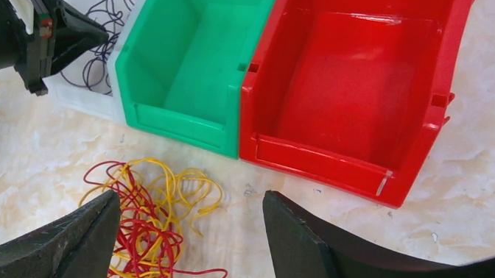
forward gap from fingertips along the tool axis to the red bin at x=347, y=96 = 13 centimeters
lateral correction for the red bin = Right
